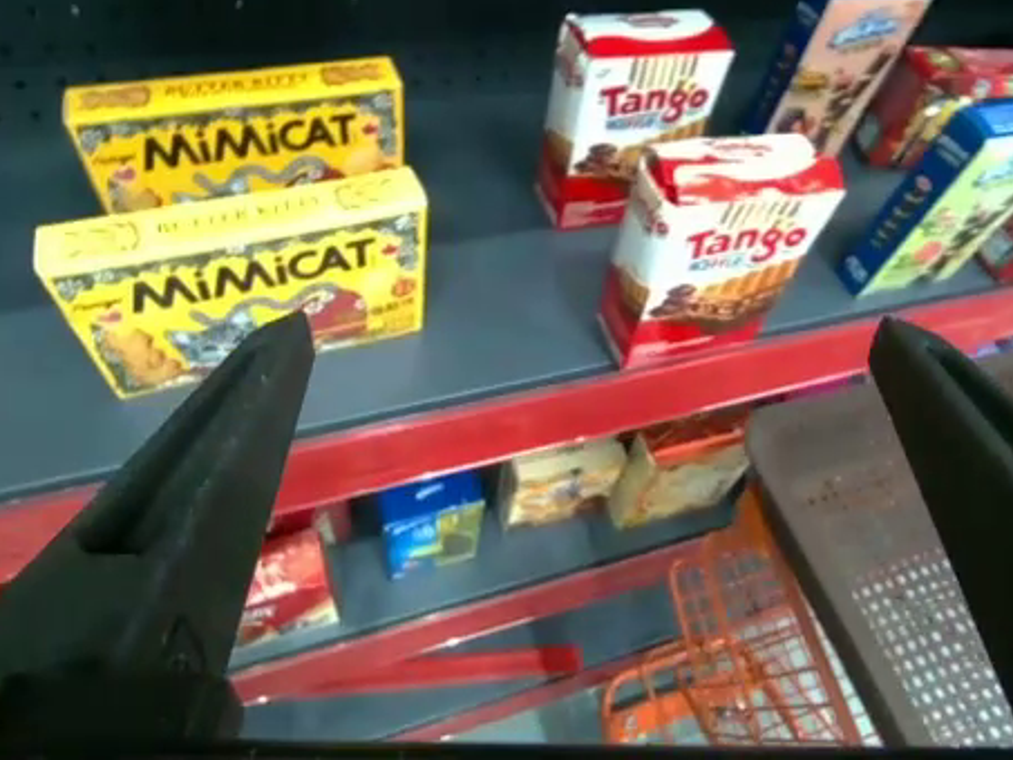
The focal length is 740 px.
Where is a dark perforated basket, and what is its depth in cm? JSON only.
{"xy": [848, 515], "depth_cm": 59.2}
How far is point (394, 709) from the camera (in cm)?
110.1
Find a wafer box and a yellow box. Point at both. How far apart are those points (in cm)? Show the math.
Wafer box: pixel (734, 193), depth ≈ 36.4 cm
Yellow box: pixel (168, 278), depth ≈ 34.0 cm
Offset across the image ≈ 27.3 cm
Depth offset = 36.4 - 34.0 = 2.4 cm
Total distance = sqrt(offset across the image^2 + depth offset^2) = sqrt(27.3^2 + 2.4^2) = 27.4 cm
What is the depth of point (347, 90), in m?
0.416
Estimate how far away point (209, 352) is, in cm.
39.2
